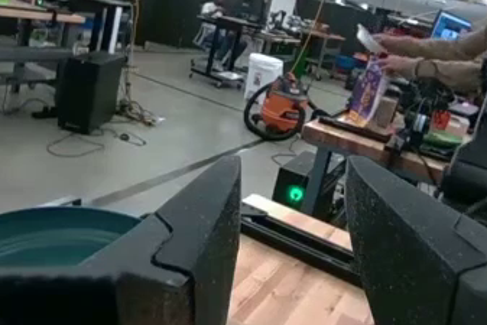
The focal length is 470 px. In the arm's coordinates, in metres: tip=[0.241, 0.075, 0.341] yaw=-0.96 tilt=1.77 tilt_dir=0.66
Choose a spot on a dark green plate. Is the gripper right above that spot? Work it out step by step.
Dark green plate: pixel (33, 237)
Going straight down, the gripper lands: below the picture
Error right in the picture ≈ -0.147 m
Error up in the picture ≈ 0.225 m
Picture right, in the arm's axes = (cos(yaw), sin(yaw)) = (cos(-0.96), sin(-0.96)) = (0.574, -0.819)
Picture up, in the arm's axes = (-sin(yaw), cos(yaw)) = (0.819, 0.574)
Move = error right * picture right + error up * picture up = -0.147 * (0.574, -0.819) + 0.225 * (0.819, 0.574) = (0.100, 0.250) m
New position = tip + move = (0.241, 0.075) + (0.100, 0.250) = (0.341, 0.325) m
Distance to move = sqrt(0.100^2 + 0.250^2) = 0.269 m
Lined up (within 0.02 m)? 0.269 >= 0.02, so no
